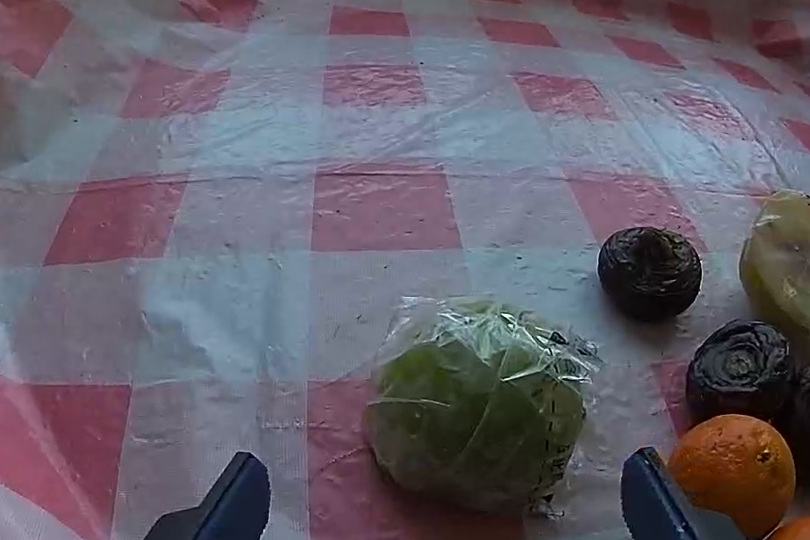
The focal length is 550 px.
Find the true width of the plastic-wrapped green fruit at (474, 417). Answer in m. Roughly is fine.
0.05
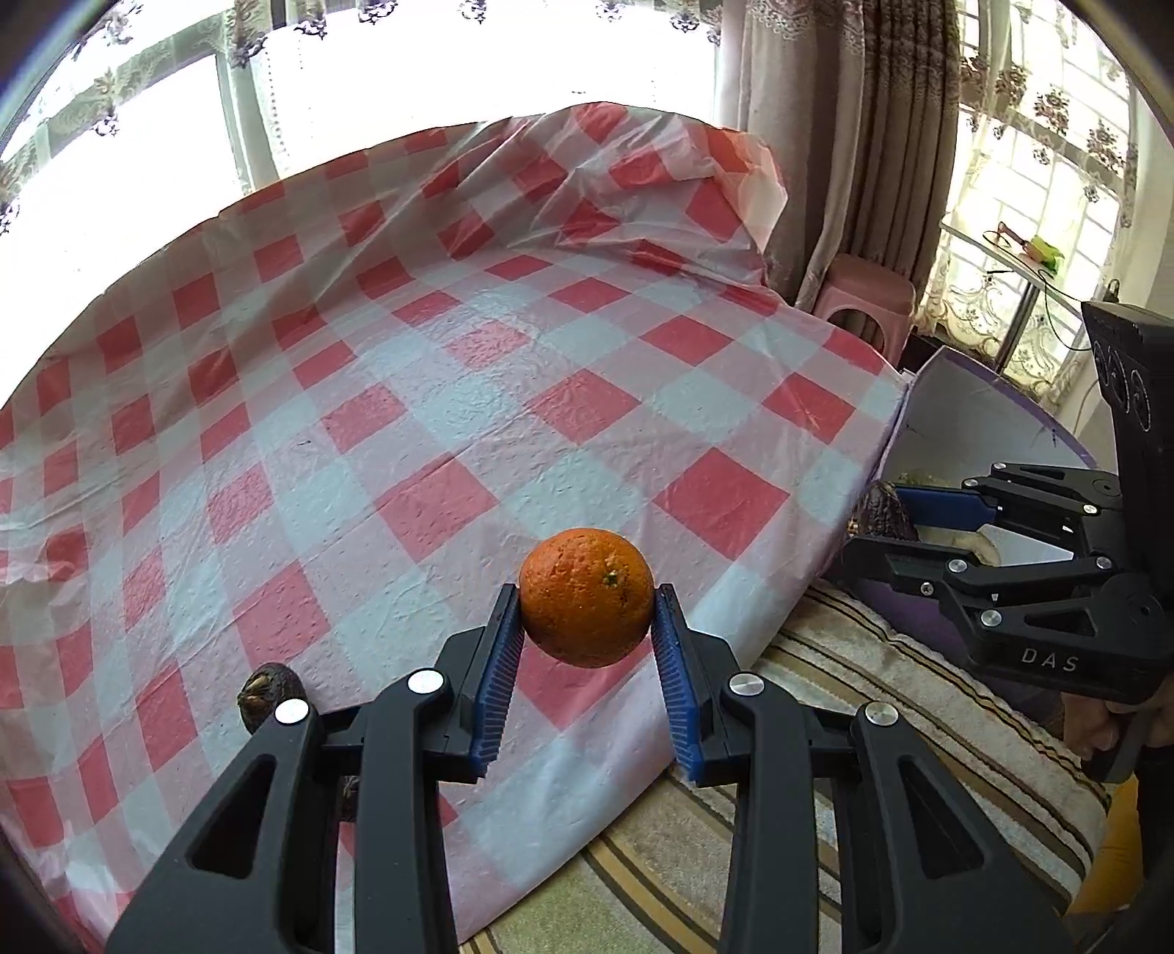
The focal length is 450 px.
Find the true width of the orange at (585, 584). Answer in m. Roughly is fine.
0.03
